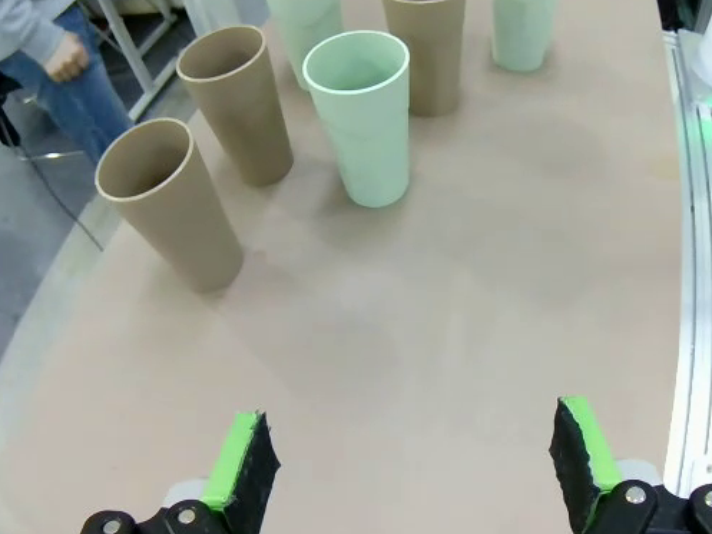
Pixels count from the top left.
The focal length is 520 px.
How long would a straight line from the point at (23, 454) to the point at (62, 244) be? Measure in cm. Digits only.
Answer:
162.7
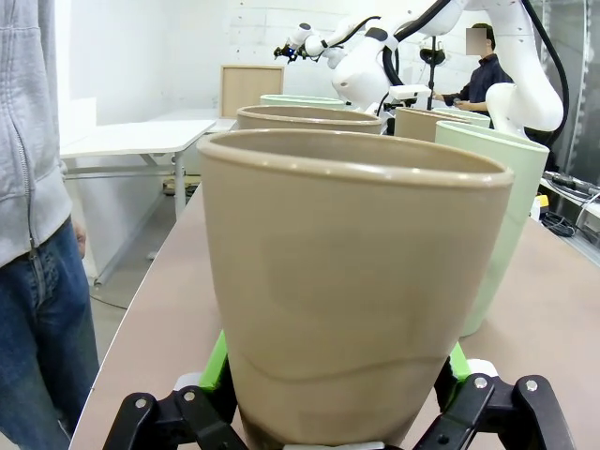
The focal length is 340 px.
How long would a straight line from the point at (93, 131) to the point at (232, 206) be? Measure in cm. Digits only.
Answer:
141.5
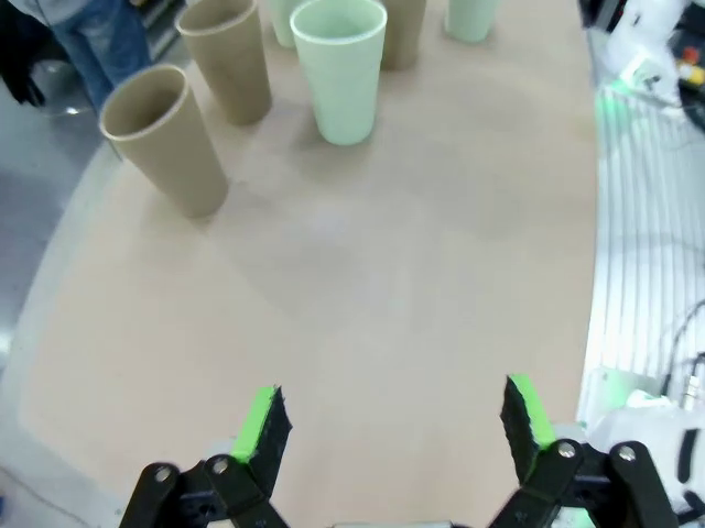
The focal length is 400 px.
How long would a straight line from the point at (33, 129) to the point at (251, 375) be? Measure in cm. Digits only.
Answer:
246.5
